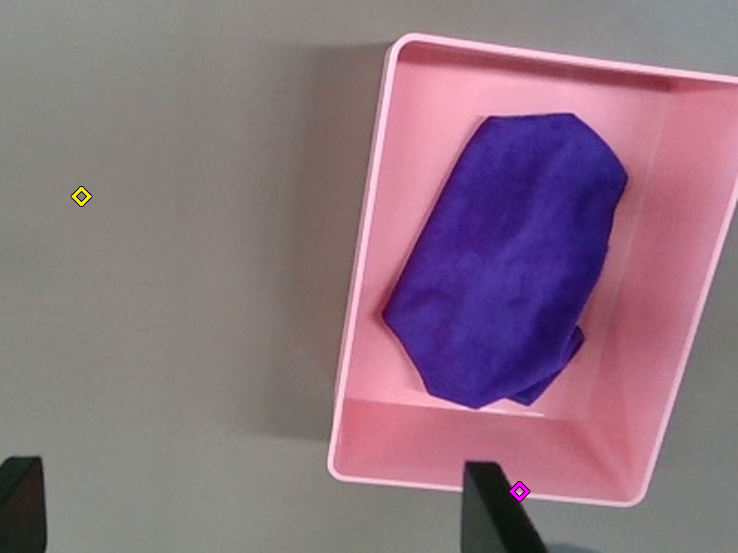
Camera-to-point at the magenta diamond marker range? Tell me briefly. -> Approximately 55.3 cm.
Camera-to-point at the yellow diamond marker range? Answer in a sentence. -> That's 53.8 cm.
